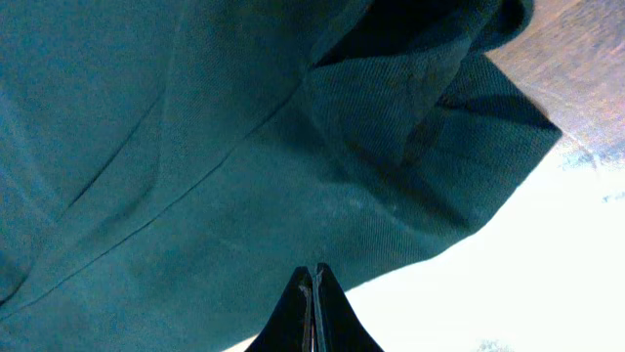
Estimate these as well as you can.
<question>checking depth order, the surface at (229,260) or the surface at (360,85) nearer the camera?</question>
<answer>The surface at (360,85).</answer>
<question>Out of the surface at (258,134) and the surface at (390,106), which is closer in?</question>
<answer>The surface at (390,106).</answer>
<question>How far do you reckon the surface at (258,134) is from the surface at (390,106)? Round it. Spell it out.</question>
<answer>Two inches.</answer>
<question>Quick one: depth of the surface at (191,149)? Round it. Spell it out.</question>
<answer>Six inches.</answer>
